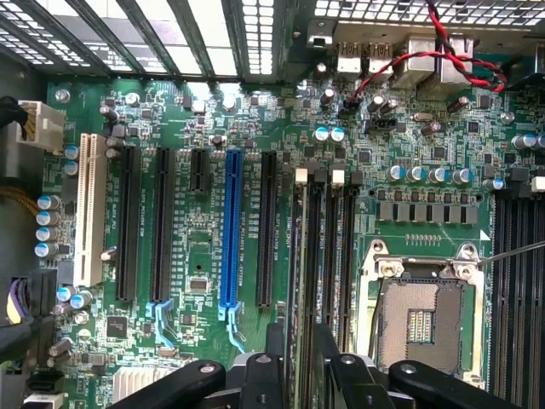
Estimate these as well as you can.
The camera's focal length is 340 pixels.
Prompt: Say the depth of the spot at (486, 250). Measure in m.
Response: Around 0.20 m.

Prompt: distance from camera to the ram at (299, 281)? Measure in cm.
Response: Depth: 20 cm.

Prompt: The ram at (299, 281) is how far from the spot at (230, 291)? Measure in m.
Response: About 0.04 m apart.

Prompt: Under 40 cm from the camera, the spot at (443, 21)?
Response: Yes

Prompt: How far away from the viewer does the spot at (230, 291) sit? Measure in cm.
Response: It's about 19 cm away.

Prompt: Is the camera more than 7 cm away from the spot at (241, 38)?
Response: Yes

